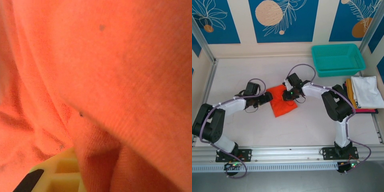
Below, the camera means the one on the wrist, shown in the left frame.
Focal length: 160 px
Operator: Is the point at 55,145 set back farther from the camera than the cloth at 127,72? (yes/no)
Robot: Yes.
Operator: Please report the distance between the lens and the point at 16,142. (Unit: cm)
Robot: The depth of the point at 16,142 is 12.6cm.
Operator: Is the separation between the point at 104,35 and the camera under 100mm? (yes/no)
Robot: Yes.
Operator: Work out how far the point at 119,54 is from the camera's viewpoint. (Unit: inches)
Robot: The point at 119,54 is at a depth of 2.2in.
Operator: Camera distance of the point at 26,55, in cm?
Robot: In this image, the depth of the point at 26,55 is roughly 10.9cm.
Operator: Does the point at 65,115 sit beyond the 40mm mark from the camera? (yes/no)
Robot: Yes.
